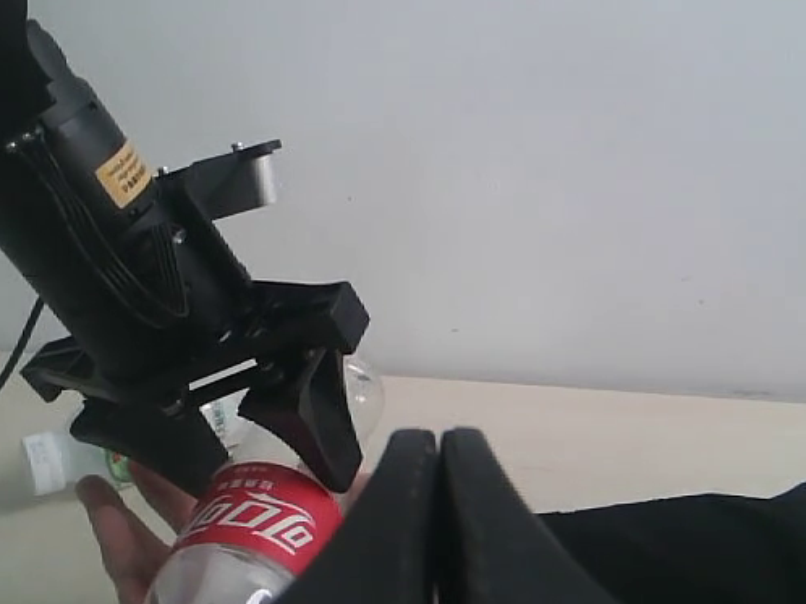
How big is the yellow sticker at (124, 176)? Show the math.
Real span ≈ 1.5 cm
Edge pixels: (110, 159), (139, 194)
Apparent span = √((139 − 110)² + (194 − 159)²) = 45 px
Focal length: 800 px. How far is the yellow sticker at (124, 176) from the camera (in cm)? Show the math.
Distance from the camera = focal length × real span ÷ apparent span = 800 × 1.5 ÷ 45 = 26.7 cm
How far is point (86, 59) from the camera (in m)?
0.69
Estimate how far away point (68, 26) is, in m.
0.68
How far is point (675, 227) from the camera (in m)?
0.66
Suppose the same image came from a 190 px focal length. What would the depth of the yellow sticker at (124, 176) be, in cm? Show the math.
Distance from the camera = focal length × real span ÷ apparent span = 190 × 1.5 ÷ 45 = 6.3 cm
